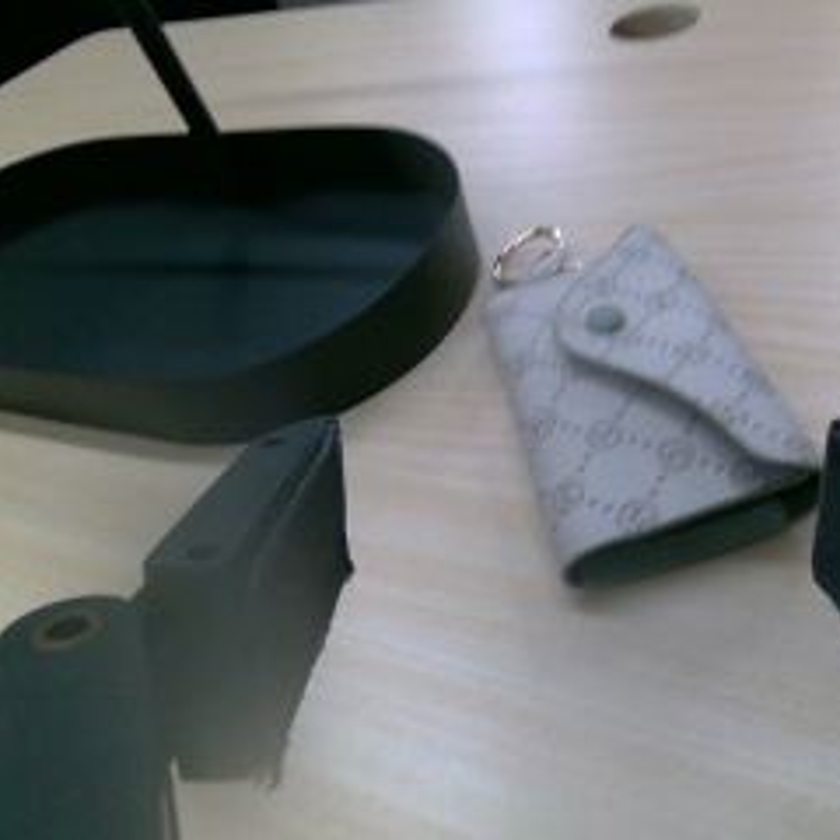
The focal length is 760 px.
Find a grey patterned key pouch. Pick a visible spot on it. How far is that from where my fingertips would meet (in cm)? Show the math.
Where the fingertips would meet: at (573, 463), depth ≈ 11.2 cm
Grey patterned key pouch: at (666, 442), depth ≈ 18.0 cm
Ahead = object depth - fingertip depth = 18.0 - 11.2 = 6.8 cm
Right of the fingertips ≈ 2.7 cm
Down from the fingertips ≈ -0.1 cm
Straight-line distance = √(ahead² + right² + down²) = √(6.8² + 2.7² + (-0.1)²) = 7.3 cm
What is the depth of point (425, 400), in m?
0.240
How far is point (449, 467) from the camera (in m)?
0.218
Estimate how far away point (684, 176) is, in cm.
29.6
